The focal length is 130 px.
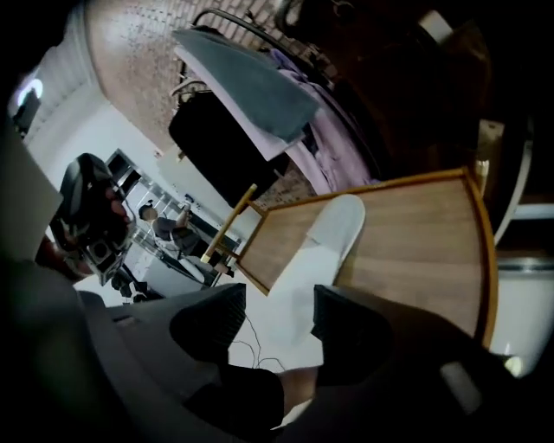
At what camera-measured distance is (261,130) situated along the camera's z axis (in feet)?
0.93

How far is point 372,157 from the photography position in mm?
326

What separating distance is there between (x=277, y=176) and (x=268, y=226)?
0.33 m

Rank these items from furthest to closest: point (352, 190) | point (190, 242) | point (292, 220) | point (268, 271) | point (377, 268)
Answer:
point (190, 242) → point (292, 220) → point (268, 271) → point (352, 190) → point (377, 268)

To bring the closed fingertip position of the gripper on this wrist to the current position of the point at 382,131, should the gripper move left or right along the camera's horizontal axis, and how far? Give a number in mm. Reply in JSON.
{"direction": "right", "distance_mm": 240}

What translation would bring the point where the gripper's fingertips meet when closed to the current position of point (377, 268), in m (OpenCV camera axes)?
(0.142, 0.013, 0.040)

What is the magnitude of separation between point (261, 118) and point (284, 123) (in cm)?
5.6

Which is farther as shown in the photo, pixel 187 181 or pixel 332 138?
pixel 187 181

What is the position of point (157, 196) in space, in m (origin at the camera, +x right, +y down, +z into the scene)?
(-2.322, -0.456, 1.978)

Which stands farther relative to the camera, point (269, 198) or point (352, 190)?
point (269, 198)

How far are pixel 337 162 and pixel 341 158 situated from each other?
0.02m

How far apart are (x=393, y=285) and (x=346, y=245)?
3.67 inches

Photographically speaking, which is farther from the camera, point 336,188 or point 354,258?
point 336,188

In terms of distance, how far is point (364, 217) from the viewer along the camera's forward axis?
0.21 meters

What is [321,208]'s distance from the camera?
1.087 feet

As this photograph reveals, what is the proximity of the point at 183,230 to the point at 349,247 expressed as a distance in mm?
1728

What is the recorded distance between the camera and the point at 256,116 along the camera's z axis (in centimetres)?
25.1

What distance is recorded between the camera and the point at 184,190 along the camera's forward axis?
60.59 inches

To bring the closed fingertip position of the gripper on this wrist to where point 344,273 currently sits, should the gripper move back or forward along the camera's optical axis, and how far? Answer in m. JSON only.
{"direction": "forward", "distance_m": 0.073}

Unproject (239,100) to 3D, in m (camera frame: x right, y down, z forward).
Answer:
(-0.089, -0.274, 0.231)

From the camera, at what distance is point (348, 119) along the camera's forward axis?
0.29m

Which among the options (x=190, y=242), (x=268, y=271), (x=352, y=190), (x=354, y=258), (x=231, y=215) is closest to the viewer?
(x=354, y=258)

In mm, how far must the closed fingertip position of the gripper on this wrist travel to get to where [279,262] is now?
229

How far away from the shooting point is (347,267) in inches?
7.20

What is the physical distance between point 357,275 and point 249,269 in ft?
1.09

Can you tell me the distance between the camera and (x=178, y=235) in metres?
1.31

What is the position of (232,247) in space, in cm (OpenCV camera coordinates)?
(-102.5, 61.5, 279.7)
